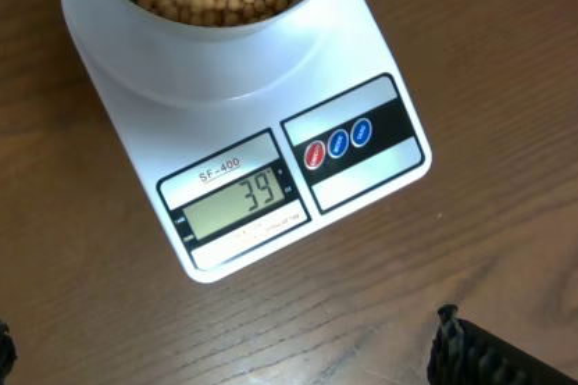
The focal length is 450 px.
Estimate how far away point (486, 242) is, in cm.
26.7
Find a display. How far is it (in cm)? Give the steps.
Position in the image: (250, 195)
Edge pixels: (190, 223), (277, 183)
Span in the image = √((277 - 190)² + (223 - 183)²) = 96 px
True span ≈ 5.1 cm
Distance = focal length · true span / span in the image = 450 · 5.1 / 96 = 23.9 cm
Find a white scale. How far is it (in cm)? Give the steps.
Position in the image: (268, 127)
Edge pixels: (113, 120), (363, 0)
Span in the image = √((363 - 113)² + (120 - 0)²) = 277 px
True span ≈ 15.0 cm
Distance = focal length · true span / span in the image = 450 · 15.0 / 277 = 24.4 cm
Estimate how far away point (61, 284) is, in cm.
25.0
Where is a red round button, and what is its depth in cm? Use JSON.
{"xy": [314, 153], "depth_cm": 24.4}
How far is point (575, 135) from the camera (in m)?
0.28
